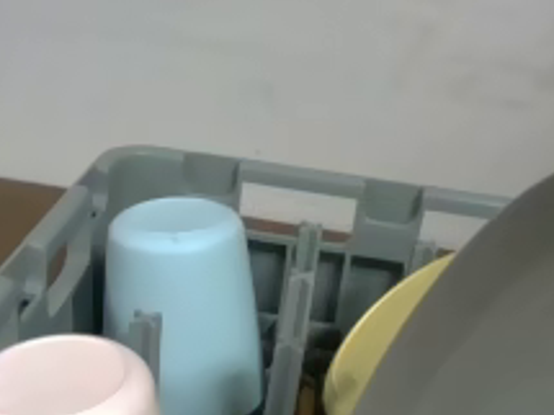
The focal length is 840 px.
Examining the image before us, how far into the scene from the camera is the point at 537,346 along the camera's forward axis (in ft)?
0.747

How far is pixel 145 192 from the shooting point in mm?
442

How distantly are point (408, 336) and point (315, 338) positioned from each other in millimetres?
171

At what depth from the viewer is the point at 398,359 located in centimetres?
27.8

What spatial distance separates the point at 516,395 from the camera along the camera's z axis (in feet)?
0.754

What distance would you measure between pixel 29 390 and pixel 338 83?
1.331 ft

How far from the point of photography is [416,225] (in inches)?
17.49

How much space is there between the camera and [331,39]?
58.9cm

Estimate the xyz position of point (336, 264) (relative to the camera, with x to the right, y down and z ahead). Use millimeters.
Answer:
(32, 32, 457)

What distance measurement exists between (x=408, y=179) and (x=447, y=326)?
359 mm

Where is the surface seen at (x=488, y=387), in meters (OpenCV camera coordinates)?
(0.061, 0.053, 0.243)

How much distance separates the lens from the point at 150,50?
1.980ft

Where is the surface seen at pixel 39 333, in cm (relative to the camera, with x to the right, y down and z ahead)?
(-9.5, 5.1, 32.7)

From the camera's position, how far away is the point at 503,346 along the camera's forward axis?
242mm

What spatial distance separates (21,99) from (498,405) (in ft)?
1.591

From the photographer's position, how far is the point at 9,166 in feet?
2.120

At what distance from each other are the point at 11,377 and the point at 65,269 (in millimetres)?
124
